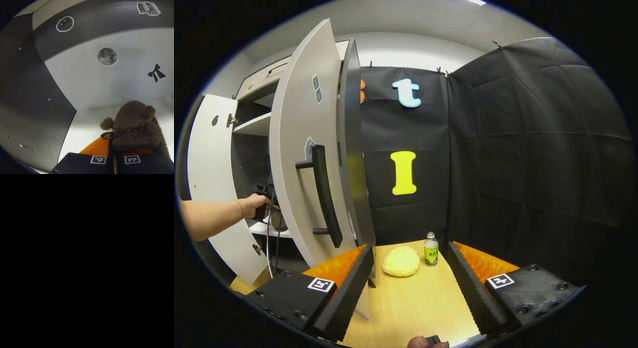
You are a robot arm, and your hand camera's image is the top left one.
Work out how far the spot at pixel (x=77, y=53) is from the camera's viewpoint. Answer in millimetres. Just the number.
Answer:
180
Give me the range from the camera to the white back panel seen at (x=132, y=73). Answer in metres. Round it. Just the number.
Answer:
0.17
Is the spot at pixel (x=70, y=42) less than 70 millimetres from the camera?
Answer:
no
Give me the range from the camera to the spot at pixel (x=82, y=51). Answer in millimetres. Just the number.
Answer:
175
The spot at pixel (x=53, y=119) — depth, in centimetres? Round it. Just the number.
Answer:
21
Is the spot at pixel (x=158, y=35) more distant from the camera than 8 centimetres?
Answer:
yes
